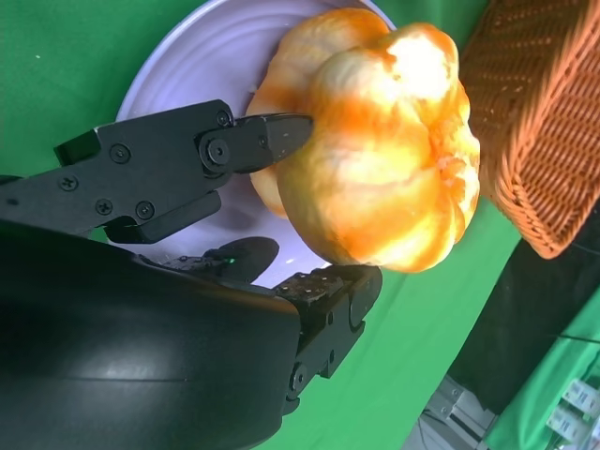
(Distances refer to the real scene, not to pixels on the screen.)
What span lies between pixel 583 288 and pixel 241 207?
713mm

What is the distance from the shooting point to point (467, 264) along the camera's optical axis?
0.400 metres

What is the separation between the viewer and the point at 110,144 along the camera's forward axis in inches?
3.61

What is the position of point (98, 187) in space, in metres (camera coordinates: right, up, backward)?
(-0.052, 0.009, -0.091)

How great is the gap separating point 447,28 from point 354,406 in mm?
340

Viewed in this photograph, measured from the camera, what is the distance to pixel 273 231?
10.26 inches

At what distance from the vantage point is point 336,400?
336 millimetres

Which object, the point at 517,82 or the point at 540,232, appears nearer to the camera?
the point at 517,82

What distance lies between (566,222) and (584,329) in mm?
476

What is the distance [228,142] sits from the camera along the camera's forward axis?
0.394ft

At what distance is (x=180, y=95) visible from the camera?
19.1 centimetres

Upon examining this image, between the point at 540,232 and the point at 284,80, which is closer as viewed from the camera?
the point at 284,80

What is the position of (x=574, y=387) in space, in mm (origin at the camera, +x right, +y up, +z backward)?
(500, -304, -669)

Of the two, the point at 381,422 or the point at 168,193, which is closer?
the point at 168,193

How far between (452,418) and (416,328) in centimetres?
50.3

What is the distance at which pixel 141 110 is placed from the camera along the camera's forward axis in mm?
152

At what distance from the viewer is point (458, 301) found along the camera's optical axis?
0.419 metres
